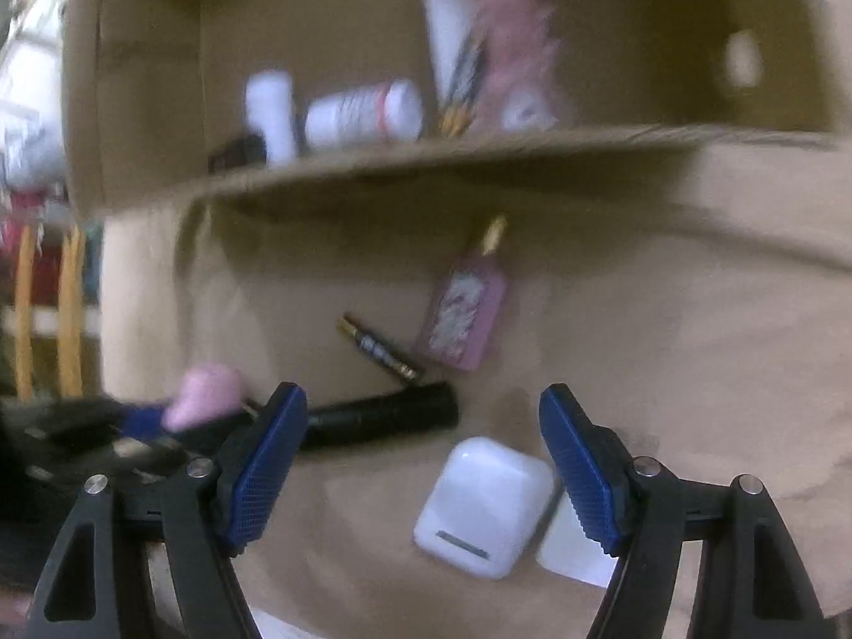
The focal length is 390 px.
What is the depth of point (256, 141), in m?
0.167
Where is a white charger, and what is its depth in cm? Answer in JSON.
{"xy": [490, 497], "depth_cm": 12.4}
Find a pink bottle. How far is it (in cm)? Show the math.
Pixel: (469, 297)
Endpoints: (444, 364), (498, 216)
Size in the image = sqrt((498 - 444)**2 + (364 - 216)**2) = 158 px
True size ~ 6.1 cm
Depth = focal length * true size / size in the image = 390 * 6.1 / 158 = 15.1 cm
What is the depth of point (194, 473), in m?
0.067
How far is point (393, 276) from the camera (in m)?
0.163
